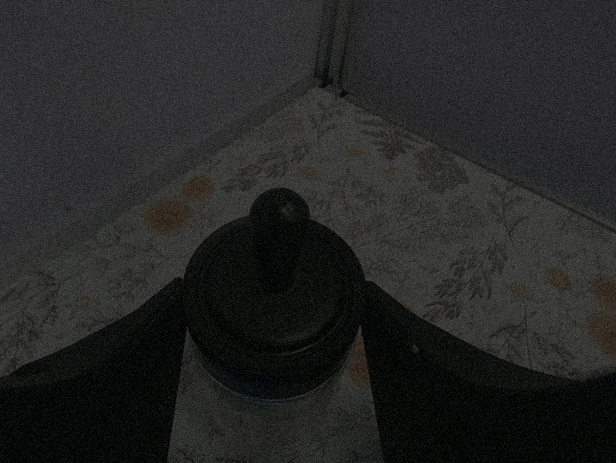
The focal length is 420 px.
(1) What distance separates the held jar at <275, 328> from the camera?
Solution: around 12.3cm
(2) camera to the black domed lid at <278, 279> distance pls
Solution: around 12.3cm
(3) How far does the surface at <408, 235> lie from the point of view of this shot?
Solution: around 35.8cm
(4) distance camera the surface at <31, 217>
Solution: around 31.6cm
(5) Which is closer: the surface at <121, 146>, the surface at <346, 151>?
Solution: the surface at <121, 146>
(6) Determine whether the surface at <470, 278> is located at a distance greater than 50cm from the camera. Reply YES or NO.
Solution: NO
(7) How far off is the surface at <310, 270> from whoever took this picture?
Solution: around 13.7cm
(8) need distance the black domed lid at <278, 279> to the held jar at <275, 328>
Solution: around 1.5cm
